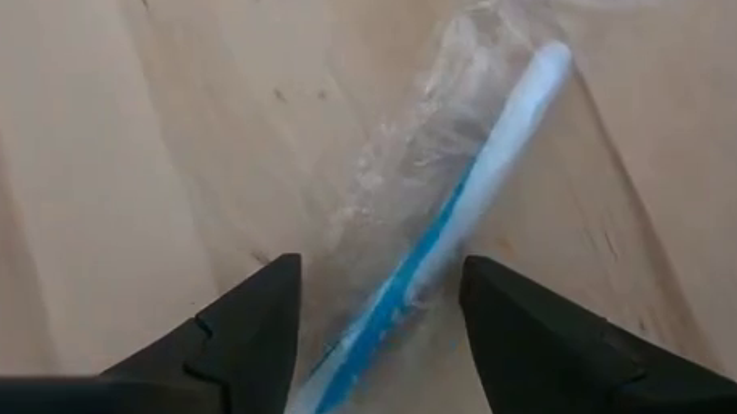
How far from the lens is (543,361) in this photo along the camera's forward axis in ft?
0.247

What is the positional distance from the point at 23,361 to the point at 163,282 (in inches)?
1.54

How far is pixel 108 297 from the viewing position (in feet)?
0.388

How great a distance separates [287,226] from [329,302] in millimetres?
19

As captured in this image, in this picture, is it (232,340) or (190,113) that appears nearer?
(232,340)

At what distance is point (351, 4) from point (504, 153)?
4.8 centimetres

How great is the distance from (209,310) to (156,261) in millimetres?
47

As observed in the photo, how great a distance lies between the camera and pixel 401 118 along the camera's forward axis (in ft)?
0.376

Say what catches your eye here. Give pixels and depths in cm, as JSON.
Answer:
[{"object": "wrapped toothbrush", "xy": [454, 223], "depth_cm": 11.1}]

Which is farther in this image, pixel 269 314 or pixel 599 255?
pixel 599 255

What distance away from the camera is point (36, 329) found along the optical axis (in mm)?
119

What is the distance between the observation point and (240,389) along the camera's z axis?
64 mm

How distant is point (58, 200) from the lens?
12.0cm

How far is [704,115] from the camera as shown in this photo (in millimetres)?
110

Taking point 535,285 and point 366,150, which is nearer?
point 535,285

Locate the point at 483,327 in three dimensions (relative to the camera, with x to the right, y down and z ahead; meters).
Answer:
(0.021, 0.022, 0.096)

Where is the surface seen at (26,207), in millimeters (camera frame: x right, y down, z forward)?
(-82, 0, 121)

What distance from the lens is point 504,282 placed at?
92 mm
